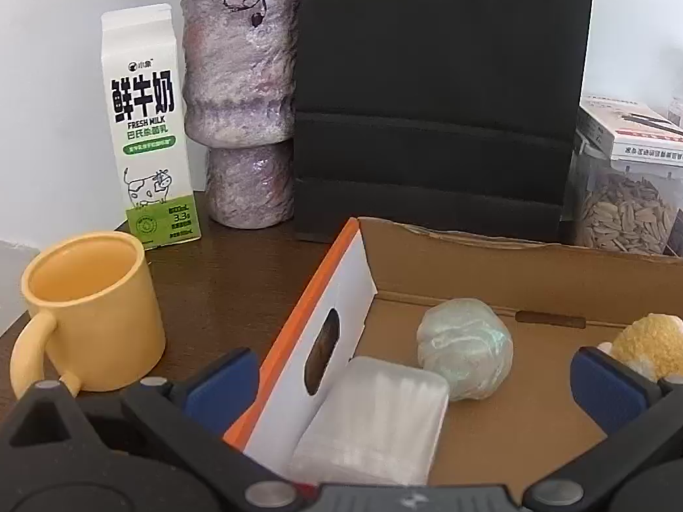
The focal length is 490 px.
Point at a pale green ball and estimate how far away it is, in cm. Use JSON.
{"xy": [465, 349], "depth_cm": 27.0}
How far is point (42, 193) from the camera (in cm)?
63.3
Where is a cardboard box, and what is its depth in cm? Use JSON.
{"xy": [556, 280], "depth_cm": 36.7}
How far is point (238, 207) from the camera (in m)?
0.481
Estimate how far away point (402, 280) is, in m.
0.390
